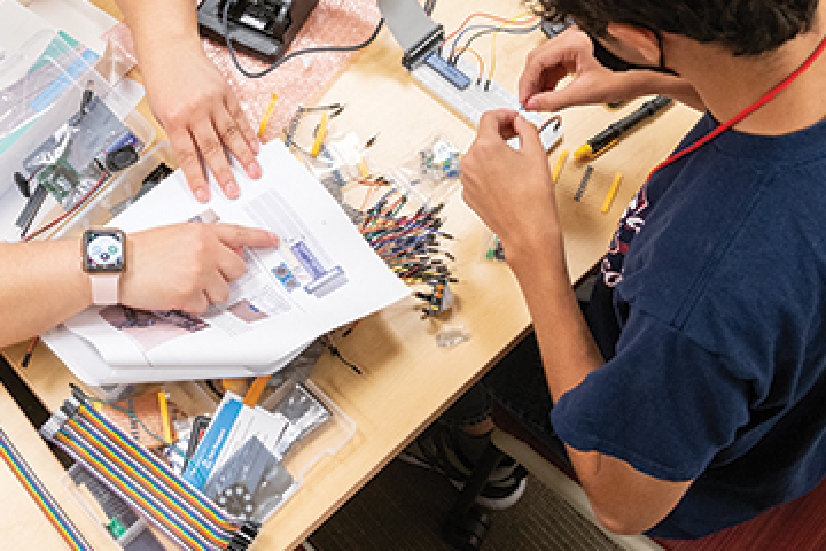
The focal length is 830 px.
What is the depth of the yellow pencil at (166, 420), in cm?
103.6
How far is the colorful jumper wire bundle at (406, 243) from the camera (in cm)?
112.8
